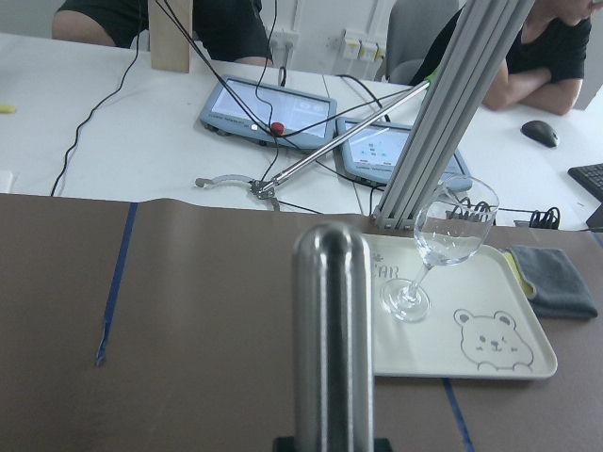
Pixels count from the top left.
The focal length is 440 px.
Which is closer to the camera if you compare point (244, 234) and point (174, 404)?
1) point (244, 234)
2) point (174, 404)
2
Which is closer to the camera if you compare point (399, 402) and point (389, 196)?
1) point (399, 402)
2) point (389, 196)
1
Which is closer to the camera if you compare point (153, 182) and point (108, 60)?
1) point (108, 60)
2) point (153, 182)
2
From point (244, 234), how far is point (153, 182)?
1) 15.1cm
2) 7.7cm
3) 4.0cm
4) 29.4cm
4
